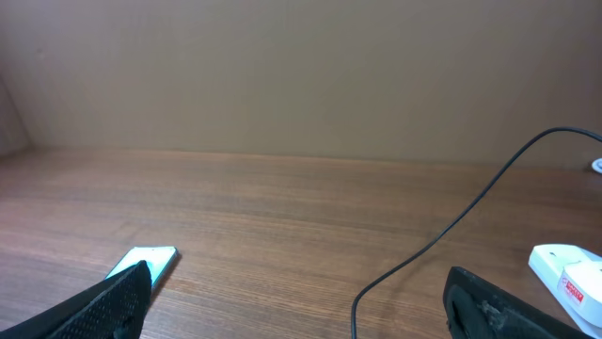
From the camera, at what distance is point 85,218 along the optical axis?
0.492 m

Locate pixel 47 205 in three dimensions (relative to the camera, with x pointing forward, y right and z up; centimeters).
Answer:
(54.1, -44.9, -6.6)

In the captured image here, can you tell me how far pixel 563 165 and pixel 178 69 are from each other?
0.761 m

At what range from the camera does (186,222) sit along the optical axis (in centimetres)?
46.1

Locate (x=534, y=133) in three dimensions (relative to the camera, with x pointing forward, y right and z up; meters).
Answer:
(0.518, 0.406, 0.061)

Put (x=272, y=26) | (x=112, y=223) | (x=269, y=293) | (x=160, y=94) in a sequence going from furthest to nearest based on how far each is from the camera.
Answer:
(x=160, y=94) → (x=272, y=26) → (x=112, y=223) → (x=269, y=293)

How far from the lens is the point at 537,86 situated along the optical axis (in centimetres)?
48.7

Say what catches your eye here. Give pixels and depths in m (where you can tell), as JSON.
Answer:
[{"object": "phone", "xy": [146, 259]}, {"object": "charger", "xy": [568, 273], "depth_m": 0.283}]

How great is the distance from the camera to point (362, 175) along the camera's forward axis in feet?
1.824

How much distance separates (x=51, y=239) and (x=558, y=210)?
729 millimetres

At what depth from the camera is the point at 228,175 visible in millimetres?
598

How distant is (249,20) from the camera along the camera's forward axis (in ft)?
1.863

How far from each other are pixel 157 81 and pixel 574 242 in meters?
0.774

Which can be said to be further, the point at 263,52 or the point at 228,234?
the point at 263,52

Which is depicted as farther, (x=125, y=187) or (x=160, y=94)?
(x=160, y=94)

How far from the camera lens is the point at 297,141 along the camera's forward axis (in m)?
0.651

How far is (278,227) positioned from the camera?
434mm

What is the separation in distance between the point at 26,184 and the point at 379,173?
0.722 m
